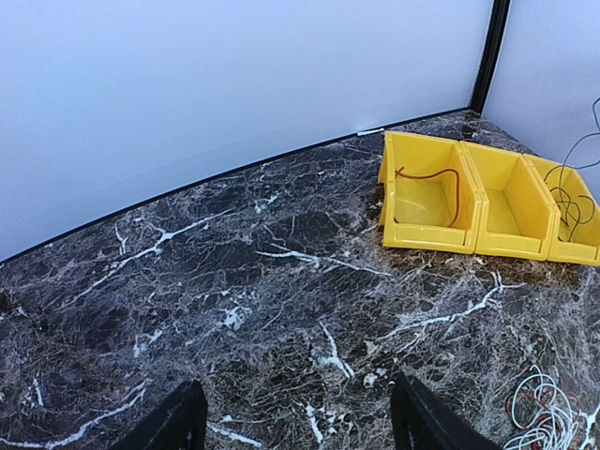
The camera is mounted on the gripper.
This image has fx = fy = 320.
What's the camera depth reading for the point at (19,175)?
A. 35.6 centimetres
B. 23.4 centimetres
A
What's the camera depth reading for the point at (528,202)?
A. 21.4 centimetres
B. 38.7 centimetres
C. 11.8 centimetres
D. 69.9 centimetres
B
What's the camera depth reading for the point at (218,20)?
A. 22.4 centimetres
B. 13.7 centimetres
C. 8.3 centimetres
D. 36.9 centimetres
D
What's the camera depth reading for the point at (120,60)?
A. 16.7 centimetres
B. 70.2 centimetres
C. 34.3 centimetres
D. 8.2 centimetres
C
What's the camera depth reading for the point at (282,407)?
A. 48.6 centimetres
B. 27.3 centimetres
B
